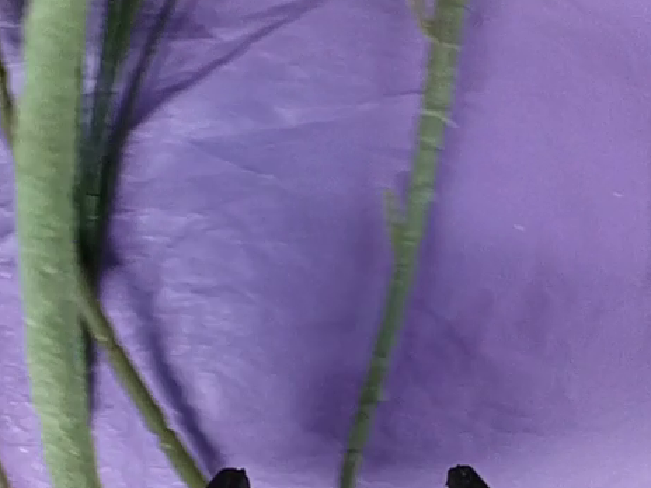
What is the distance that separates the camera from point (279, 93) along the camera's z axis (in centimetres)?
11.8

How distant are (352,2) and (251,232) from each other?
0.067 metres

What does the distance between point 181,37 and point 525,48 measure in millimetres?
95

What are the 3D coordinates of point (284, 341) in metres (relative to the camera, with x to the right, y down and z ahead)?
(-0.011, 0.025, 0.120)

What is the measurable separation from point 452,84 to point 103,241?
0.102m

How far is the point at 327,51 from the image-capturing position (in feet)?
0.385

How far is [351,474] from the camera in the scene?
0.121 meters

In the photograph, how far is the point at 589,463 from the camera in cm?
12.2

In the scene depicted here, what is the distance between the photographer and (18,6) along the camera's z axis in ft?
0.359

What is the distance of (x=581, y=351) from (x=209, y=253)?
0.351ft

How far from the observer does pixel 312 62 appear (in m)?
0.118

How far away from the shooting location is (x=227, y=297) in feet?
0.392

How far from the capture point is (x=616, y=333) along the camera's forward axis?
0.397 feet

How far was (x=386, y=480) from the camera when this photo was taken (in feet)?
0.398

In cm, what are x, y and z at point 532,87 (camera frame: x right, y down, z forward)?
(5.8, -4.4, 11.9)

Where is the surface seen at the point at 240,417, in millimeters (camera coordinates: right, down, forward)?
(-23, 46, 120)

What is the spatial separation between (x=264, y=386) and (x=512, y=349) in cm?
6.7

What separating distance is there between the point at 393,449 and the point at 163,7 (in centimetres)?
13.6
